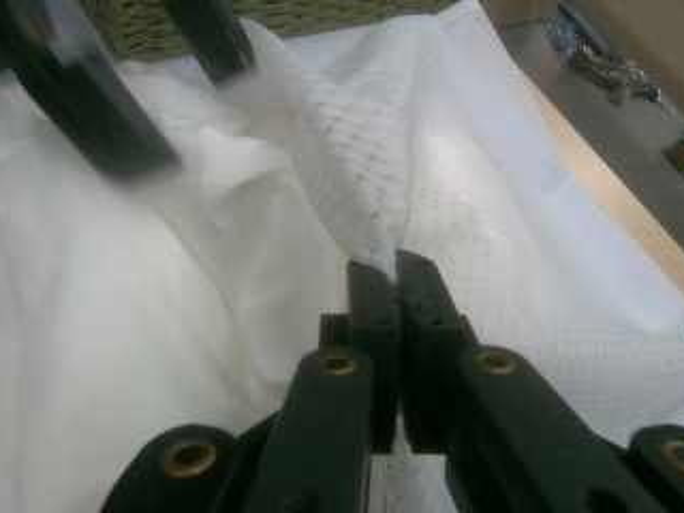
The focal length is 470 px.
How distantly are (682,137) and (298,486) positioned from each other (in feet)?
7.56

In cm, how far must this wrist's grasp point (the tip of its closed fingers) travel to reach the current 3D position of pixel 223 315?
11.3

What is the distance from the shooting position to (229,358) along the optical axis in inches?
7.92

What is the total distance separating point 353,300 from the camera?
3.43 inches

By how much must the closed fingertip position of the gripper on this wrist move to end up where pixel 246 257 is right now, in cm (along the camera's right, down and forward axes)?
(-5.0, -0.6, 8.8)

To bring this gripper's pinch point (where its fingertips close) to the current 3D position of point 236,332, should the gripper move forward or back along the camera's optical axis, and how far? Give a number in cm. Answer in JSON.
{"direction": "forward", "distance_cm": 9.0}

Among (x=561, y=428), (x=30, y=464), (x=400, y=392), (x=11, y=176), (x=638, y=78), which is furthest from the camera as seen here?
(x=638, y=78)

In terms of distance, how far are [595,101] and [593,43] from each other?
0.815 ft

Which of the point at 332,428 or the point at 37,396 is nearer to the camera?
the point at 332,428

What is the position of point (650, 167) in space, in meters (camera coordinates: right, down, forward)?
(1.195, -0.343, 1.781)

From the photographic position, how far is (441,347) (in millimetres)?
76

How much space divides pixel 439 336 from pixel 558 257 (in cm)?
29.3

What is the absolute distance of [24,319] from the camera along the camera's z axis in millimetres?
192

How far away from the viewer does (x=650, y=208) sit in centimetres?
166.6

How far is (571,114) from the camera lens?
1766 millimetres

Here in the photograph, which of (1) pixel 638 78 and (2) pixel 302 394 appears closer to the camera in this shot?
(2) pixel 302 394

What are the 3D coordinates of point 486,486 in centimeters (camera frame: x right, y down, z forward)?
(2.0, 3.1, 6.3)

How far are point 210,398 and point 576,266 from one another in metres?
0.27

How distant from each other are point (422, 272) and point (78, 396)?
0.16 m

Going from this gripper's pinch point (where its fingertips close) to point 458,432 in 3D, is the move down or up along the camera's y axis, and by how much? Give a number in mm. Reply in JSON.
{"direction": "down", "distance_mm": 20}

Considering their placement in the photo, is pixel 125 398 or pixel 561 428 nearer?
pixel 561 428

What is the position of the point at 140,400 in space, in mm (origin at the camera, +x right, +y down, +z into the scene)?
(-83, 59, 190)

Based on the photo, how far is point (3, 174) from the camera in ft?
0.70

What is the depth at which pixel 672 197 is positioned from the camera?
1743mm

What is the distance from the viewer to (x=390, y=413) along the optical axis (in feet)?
0.25

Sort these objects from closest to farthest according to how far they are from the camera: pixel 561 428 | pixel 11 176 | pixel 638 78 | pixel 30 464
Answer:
pixel 561 428, pixel 30 464, pixel 11 176, pixel 638 78

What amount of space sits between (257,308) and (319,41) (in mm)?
268
